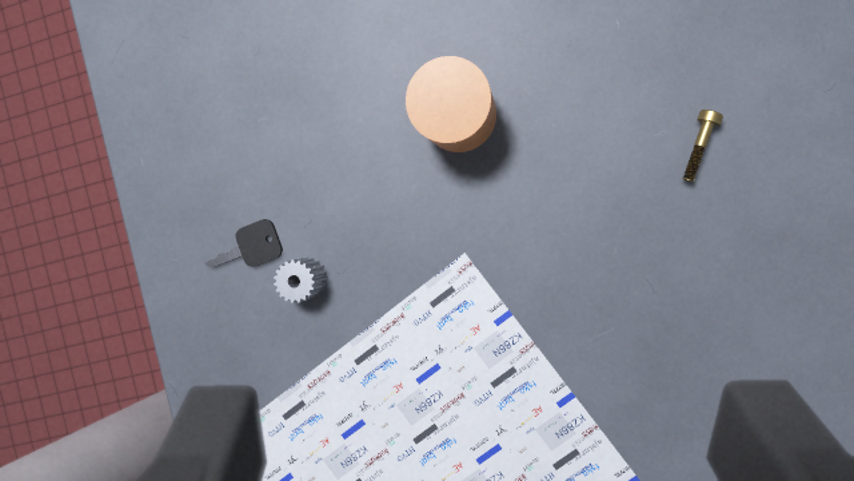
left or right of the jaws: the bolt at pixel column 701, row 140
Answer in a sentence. In this image, the bolt at pixel column 701, row 140 sits on the gripper's right.
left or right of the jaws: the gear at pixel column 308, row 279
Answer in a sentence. In this image, the gear at pixel column 308, row 279 sits on the gripper's left.
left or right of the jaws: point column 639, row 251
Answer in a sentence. In this image, point column 639, row 251 sits on the gripper's right.
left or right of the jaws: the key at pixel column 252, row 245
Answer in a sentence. In this image, the key at pixel column 252, row 245 sits on the gripper's left.
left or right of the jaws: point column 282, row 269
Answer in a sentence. In this image, point column 282, row 269 sits on the gripper's left.
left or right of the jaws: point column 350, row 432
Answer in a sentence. In this image, point column 350, row 432 sits on the gripper's left.
